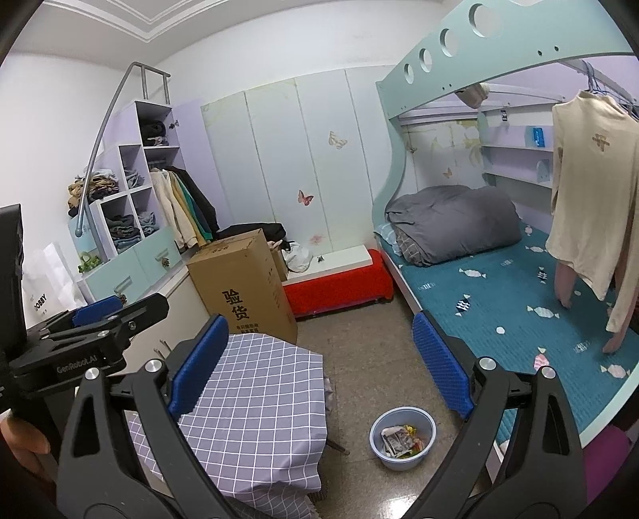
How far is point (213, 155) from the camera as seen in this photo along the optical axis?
174.5cm

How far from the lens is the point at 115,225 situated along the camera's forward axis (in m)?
0.913

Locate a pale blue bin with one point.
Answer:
(399,461)

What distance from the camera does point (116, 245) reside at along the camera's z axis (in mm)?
891

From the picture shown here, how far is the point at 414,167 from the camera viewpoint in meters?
1.813

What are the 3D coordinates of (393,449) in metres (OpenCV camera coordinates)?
(0.289, 0.820, 0.708)

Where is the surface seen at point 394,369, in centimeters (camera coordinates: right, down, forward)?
(41.6, 70.7, 124.3)

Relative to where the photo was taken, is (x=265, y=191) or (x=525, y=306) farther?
(x=265, y=191)

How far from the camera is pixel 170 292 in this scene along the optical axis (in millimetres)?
1121

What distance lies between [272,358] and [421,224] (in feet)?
3.795

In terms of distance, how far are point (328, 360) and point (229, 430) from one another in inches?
43.52

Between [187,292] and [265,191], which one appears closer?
[187,292]

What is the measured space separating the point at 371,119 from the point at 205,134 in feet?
4.216

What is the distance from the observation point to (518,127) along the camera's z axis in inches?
47.56

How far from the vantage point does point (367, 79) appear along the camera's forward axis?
1.572 m

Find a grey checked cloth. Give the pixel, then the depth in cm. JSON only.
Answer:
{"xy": [256, 403], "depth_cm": 48.5}

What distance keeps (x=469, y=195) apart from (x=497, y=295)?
754 mm

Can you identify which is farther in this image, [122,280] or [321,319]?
[321,319]

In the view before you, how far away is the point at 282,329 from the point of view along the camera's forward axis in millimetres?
1486
